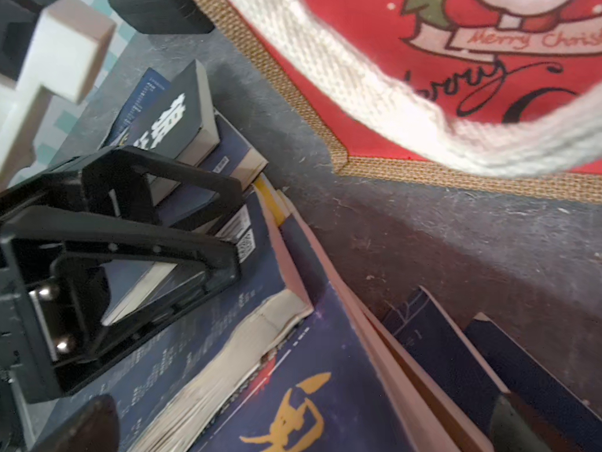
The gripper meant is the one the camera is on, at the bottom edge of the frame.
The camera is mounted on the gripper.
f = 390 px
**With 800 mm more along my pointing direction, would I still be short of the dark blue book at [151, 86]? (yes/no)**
No.

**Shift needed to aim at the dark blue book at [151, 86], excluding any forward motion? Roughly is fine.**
Left 182 mm, up 2 mm.

